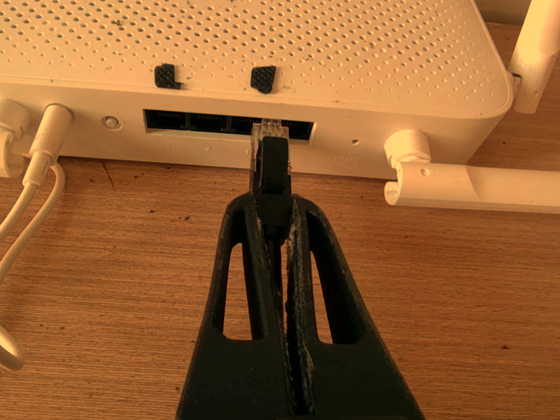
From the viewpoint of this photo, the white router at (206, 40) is 6.1 inches away.
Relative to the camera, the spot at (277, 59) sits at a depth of 6.1 inches.
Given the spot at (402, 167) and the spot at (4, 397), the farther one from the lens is the spot at (402, 167).
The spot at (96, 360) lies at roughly 4.9 inches from the camera.
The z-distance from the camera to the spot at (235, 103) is 5.7 inches.
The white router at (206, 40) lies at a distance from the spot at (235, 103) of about 1.2 inches.
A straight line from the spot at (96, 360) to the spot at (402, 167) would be 4.5 inches long.
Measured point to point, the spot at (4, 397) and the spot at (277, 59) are 5.4 inches apart.
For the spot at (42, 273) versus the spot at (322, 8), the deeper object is the spot at (322, 8).
